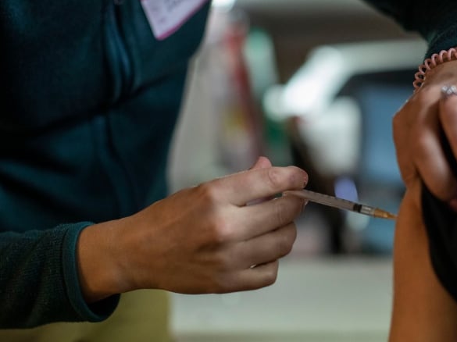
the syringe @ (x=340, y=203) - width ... 0.3 in.
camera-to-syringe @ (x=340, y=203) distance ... 28.0 in.
